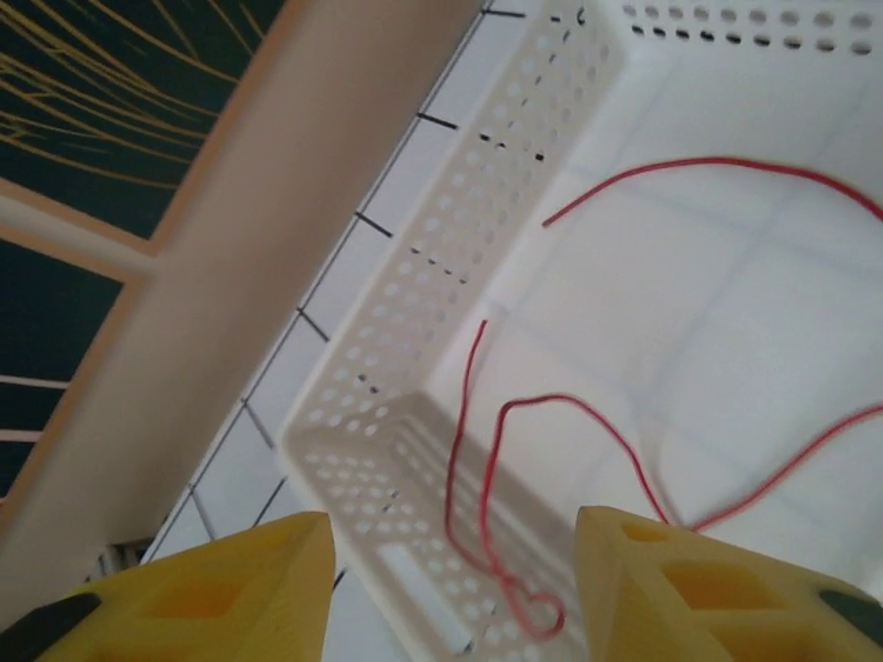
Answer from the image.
- At what distance from the camera does the white basket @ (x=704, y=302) appear in m?
= 0.270
- In which lateral direction, left or right, does the white basket sit relative to the gripper?
= right
